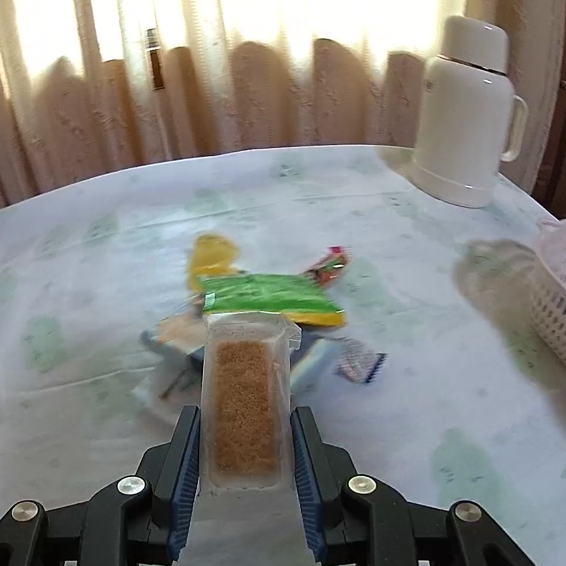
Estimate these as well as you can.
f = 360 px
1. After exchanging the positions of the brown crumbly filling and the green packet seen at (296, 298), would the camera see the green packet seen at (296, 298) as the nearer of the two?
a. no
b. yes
b
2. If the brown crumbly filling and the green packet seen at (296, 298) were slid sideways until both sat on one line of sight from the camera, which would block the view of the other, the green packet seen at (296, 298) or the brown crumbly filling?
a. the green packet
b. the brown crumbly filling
b
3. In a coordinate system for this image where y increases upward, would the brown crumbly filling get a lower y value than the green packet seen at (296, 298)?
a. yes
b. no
a
